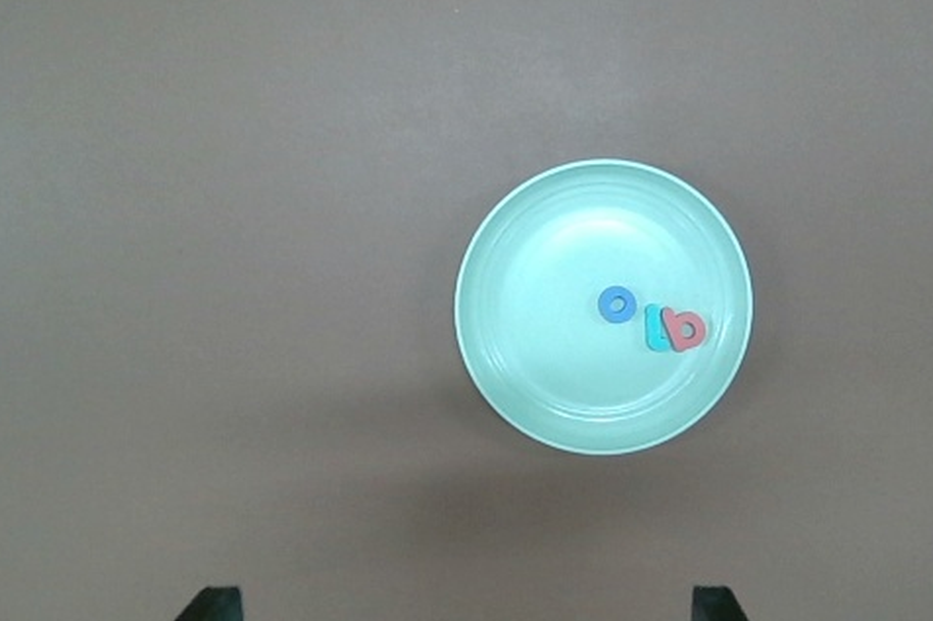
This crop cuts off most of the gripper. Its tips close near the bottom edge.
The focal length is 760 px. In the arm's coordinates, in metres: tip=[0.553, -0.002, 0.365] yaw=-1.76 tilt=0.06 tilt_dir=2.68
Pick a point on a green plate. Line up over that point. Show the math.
Green plate: pixel (587, 381)
Going straight down, the gripper lands at: (512, 328)
Error right in the image ≈ 0.052 m
Error up in the image ≈ -0.037 m
Image right, in the arm's axes = (cos(yaw), sin(yaw)) = (cos(-1.76), sin(-1.76)) = (-0.188, -0.982)
Image up, in the arm's axes = (-sin(yaw), cos(yaw)) = (0.982, -0.188)
Move = error right * image right + error up * image up = 0.052 * (-0.188, -0.982) + (-0.037) * (0.982, -0.188) = (-0.046, -0.044) m
Goal = tip + move = (0.553, -0.002) + (-0.046, -0.044) = (0.507, -0.046) m
Distance to move = sqrt((-0.046)^2 + (-0.044)^2) = 0.064 m
Lined up before the move (within 0.02 m)? 0.064 >= 0.02, so no
